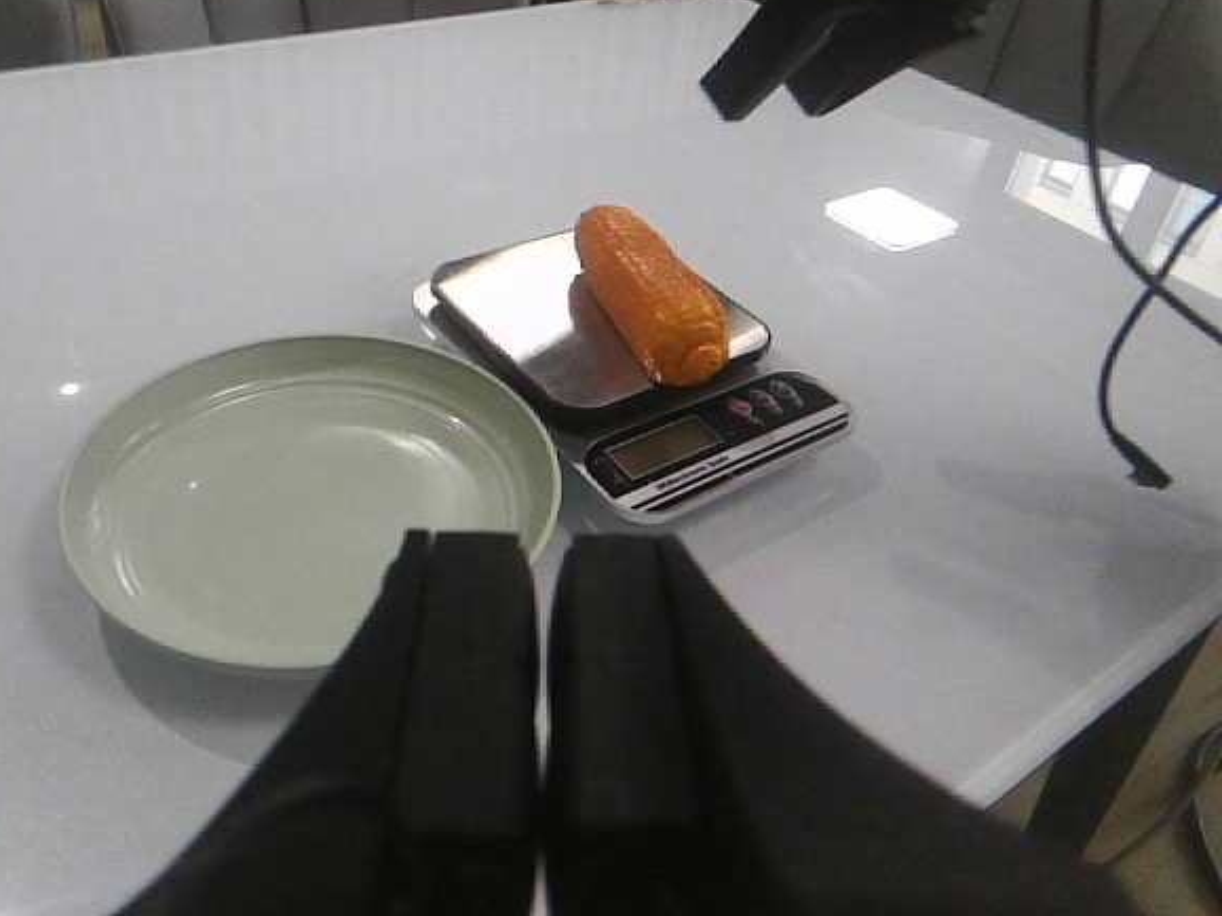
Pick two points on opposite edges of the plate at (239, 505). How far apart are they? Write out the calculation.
True size ≈ 19.3 cm
Edges: (93, 599), (505, 386)
Size in the image = √((505 − 93)² + (599 − 386)²) = 464 px
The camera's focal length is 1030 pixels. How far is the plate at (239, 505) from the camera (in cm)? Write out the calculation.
Depth = focal length × true size ÷ size in the image = 1030 × 19.3 ÷ 464 = 42.8 cm
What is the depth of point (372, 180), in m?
0.706
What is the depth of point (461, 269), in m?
0.549
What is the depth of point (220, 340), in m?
0.543
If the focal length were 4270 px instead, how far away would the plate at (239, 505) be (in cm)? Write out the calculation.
Depth = focal length × true size ÷ size in the image = 4270 × 19.3 ÷ 464 = 177.6 cm
